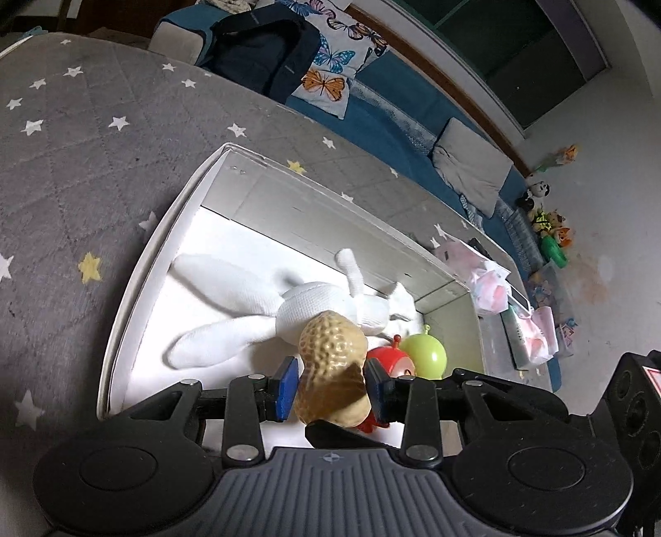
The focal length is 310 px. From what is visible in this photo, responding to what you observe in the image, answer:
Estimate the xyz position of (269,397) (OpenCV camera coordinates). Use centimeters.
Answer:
(-2.2, 3.7, 10.0)

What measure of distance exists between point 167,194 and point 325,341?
185 mm

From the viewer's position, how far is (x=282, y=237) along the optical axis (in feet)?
0.85

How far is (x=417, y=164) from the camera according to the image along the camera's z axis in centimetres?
151.2

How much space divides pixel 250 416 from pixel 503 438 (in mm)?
66

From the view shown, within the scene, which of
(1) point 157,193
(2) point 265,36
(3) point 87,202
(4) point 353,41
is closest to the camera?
(3) point 87,202

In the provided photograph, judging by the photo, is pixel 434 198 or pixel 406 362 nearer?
pixel 406 362

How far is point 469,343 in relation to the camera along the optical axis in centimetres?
29.1

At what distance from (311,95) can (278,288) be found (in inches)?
47.97

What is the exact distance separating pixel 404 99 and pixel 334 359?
1802mm

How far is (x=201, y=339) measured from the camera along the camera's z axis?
0.577 ft

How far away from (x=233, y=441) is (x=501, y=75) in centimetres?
296.2

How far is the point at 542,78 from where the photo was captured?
5.734ft

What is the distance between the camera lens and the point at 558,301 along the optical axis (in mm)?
1564

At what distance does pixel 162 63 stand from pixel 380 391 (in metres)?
0.47

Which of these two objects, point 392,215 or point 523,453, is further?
point 392,215

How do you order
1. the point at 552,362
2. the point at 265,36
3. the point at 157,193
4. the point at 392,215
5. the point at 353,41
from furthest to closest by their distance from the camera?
the point at 552,362
the point at 353,41
the point at 265,36
the point at 392,215
the point at 157,193

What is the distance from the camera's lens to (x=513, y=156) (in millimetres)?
2169

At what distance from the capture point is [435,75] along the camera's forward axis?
164.3 cm

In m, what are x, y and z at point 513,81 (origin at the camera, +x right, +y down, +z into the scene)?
(1.567, -1.825, 1.866)

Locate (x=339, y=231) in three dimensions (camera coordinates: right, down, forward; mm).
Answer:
(5, -49, 254)

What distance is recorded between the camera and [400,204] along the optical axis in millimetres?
452

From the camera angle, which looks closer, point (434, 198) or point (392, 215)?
point (392, 215)
